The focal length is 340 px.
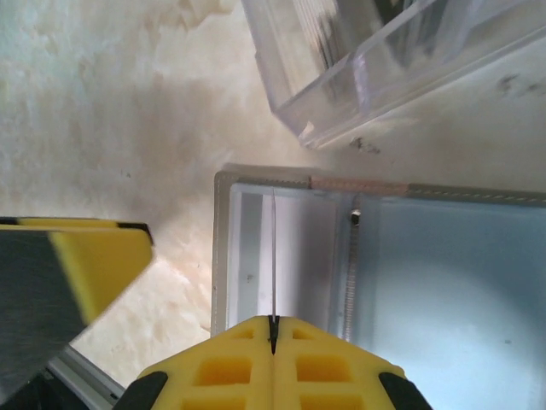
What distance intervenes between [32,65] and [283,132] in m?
0.324

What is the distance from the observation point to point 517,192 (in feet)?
0.357

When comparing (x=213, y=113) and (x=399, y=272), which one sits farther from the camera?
(x=213, y=113)

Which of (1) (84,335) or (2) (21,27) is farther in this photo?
(2) (21,27)

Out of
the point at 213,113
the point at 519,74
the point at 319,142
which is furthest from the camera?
the point at 213,113

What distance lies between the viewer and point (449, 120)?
0.119m

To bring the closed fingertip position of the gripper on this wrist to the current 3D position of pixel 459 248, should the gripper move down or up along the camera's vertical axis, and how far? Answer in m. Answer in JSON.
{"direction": "up", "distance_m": 0.021}

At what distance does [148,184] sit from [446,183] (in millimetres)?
186

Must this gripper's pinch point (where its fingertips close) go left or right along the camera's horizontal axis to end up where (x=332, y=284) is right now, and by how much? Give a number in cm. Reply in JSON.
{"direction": "right", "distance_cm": 2.4}

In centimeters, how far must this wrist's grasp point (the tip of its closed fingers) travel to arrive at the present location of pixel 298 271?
5.7

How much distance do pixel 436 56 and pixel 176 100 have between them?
0.491ft

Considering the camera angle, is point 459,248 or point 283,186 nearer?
point 459,248

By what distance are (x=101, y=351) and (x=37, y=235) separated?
9.19 inches

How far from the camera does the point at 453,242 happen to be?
0.397ft

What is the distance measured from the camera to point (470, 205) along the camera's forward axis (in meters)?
0.117

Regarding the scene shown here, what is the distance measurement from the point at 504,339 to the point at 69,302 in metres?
0.149

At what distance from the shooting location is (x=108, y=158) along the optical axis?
0.858 feet

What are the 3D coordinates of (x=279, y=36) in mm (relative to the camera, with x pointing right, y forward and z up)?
(3, 159, 82)

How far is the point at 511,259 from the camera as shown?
0.111 m

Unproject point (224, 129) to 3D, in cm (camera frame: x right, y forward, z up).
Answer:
(-2.7, 18.5, 4.4)

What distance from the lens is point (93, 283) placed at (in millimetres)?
118

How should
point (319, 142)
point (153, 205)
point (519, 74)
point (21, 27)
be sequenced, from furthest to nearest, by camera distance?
point (21, 27), point (153, 205), point (319, 142), point (519, 74)

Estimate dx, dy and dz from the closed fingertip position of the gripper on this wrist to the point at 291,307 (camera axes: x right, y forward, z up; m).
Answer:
(0.008, 0.059, -0.009)

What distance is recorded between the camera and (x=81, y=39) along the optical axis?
0.898 feet

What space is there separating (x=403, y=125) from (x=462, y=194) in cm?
3.4

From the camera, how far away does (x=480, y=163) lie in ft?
0.376

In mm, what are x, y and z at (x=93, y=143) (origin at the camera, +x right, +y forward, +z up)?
(-148, 274, 54)
